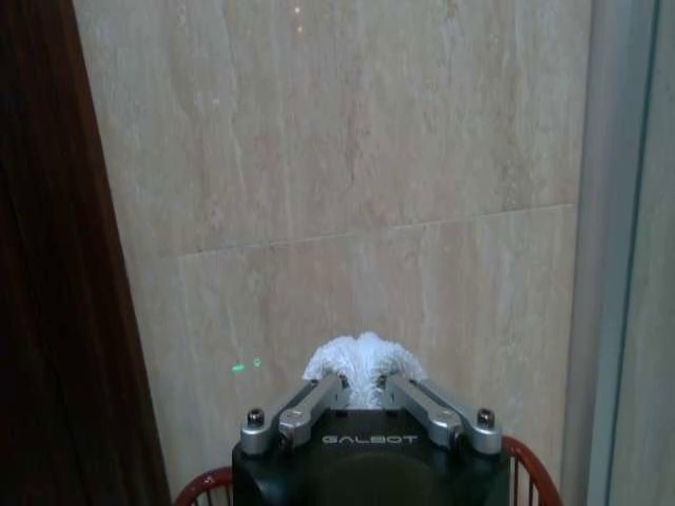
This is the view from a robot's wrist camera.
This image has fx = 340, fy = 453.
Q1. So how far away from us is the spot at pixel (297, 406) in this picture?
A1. 13.9cm

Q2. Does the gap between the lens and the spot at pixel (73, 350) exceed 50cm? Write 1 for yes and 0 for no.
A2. 0

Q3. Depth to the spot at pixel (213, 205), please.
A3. 35.2cm

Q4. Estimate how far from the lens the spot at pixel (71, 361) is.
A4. 35.7cm

